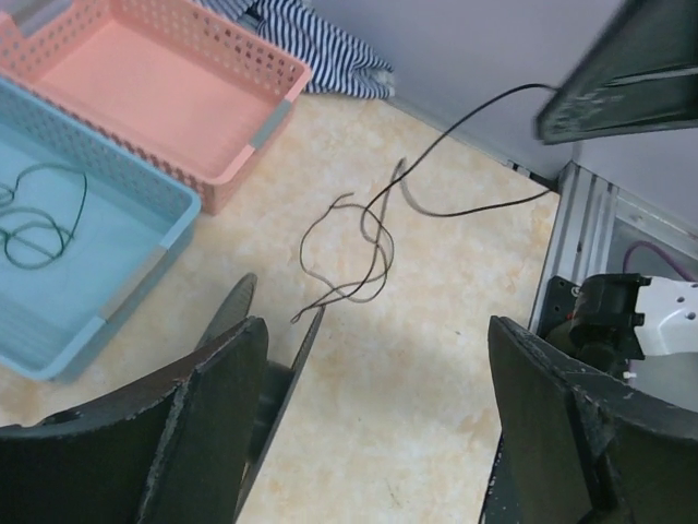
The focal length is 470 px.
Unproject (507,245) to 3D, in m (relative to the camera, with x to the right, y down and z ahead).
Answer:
(0.218, -0.023, 0.636)

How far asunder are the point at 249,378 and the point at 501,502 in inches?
18.43

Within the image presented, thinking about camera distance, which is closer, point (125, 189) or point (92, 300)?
point (92, 300)

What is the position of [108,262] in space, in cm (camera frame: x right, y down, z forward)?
(-25.1, 0.1, 50.5)

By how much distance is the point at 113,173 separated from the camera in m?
0.510

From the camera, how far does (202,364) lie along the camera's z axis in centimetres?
10.1

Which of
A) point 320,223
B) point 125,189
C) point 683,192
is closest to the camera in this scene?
point 125,189

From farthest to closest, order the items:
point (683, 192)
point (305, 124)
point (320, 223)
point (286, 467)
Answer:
point (683, 192) → point (305, 124) → point (320, 223) → point (286, 467)

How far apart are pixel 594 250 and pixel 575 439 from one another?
0.666 meters

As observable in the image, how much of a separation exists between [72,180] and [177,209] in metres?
0.133

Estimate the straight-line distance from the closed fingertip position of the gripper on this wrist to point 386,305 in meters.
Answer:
0.413

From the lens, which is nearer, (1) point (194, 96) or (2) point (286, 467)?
(2) point (286, 467)

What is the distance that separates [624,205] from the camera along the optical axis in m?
0.713

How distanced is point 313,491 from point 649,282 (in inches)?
15.37

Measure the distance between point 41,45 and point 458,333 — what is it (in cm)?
59.1

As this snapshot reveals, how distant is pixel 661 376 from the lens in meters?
0.598

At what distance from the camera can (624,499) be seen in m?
0.064

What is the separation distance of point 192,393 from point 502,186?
65.3 centimetres

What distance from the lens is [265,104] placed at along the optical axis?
0.637 m

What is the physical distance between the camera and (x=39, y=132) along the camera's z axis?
51.6cm

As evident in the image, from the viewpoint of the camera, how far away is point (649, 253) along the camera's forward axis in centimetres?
68.5

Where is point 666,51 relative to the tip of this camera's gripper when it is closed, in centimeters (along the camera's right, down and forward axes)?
(13.0, -11.1, 4.6)

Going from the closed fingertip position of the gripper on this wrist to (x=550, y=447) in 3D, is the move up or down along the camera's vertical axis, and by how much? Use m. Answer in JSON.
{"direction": "down", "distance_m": 0.018}

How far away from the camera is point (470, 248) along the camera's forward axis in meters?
0.620

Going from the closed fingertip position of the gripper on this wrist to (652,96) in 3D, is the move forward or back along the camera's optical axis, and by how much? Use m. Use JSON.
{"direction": "forward", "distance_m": 0.056}

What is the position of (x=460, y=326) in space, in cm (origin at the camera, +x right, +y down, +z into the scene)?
(13.7, 7.9, 56.9)

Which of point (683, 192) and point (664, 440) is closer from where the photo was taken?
point (664, 440)
